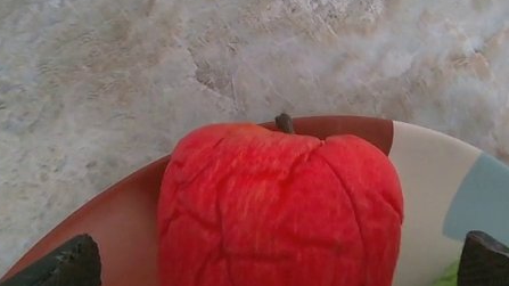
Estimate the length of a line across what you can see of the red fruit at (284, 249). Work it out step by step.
Physical size ≈ 5.1 cm
Endpoints: (159, 249), (397, 249)
Size in the image = 397 − 159 = 238 px
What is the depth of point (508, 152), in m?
0.170
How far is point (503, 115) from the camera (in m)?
0.171
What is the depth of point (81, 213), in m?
0.123
